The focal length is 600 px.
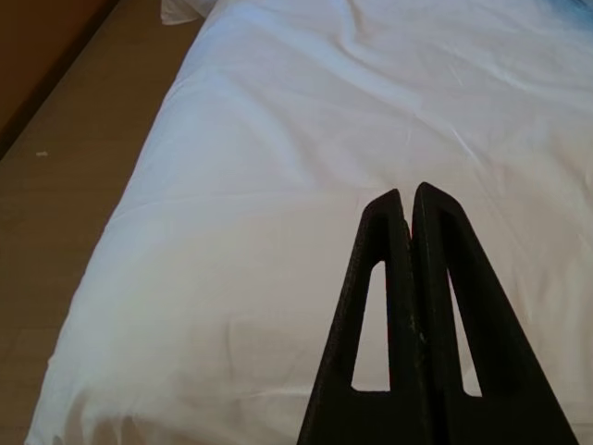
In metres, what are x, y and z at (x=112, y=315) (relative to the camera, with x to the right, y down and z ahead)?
(-0.118, 0.060, 0.397)

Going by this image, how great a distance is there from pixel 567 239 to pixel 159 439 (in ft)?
0.956

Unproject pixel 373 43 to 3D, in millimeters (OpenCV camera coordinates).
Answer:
(78, -182, 604)

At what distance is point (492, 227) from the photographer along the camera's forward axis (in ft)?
1.292

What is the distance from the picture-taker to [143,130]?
5.180ft

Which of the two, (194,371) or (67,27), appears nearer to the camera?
(194,371)

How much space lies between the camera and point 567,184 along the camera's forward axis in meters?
0.418

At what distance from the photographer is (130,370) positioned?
0.375 metres

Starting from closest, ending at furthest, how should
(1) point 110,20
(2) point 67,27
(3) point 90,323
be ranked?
1. (3) point 90,323
2. (2) point 67,27
3. (1) point 110,20

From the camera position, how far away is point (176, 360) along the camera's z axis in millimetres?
372

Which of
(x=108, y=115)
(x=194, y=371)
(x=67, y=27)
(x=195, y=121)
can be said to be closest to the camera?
(x=194, y=371)

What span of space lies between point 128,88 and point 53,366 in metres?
1.426

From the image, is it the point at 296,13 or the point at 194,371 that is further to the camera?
the point at 296,13

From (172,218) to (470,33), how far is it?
0.369 m

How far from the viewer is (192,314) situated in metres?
0.383

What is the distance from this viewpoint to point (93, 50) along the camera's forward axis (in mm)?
1907

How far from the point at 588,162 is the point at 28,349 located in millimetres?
1022

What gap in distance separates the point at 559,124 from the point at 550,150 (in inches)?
1.54

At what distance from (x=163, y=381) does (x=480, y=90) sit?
1.184 feet

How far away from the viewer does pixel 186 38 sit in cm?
191.4

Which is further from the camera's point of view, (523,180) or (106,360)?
(523,180)

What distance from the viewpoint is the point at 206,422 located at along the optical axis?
1.205 ft

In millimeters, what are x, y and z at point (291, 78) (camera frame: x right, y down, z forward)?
(-3, -134, 561)
